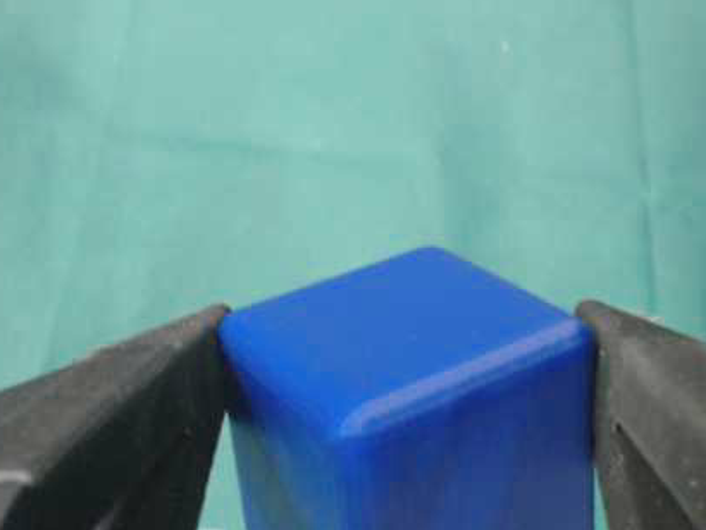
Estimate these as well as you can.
The distance separating the spot at (x=465, y=148) and the block at pixel (x=408, y=443) is roughly 37.0 centimeters.
The spot at (x=148, y=157) lies at roughly 46.4 centimeters from the camera.
From the viewpoint of this photo, the spot at (x=173, y=448) is 13.1 centimeters away.
The block at pixel (x=408, y=443) appears at a camera distance of 13.2 centimeters.
The spot at (x=174, y=236) sits 45.1 centimeters from the camera.
